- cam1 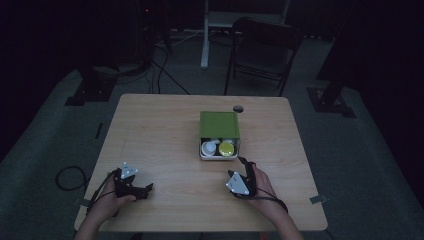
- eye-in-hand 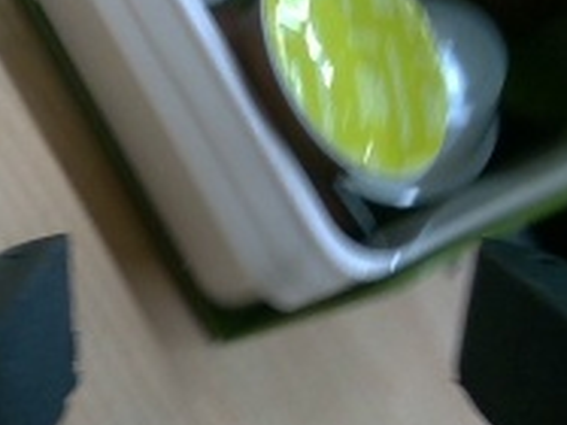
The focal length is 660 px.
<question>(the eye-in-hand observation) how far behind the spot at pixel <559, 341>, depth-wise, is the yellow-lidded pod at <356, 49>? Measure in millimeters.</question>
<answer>56 mm</answer>
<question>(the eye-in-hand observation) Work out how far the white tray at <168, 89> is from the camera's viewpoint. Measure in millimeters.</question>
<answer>143 mm</answer>
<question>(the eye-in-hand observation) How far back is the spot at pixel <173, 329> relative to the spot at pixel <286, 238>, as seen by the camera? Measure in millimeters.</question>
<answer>47 mm</answer>
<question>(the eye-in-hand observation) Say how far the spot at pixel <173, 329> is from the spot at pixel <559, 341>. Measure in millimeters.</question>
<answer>119 mm</answer>
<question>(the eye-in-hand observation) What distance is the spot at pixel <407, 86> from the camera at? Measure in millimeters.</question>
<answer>142 mm</answer>
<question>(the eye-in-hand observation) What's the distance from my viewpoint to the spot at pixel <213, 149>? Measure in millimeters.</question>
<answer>140 mm</answer>
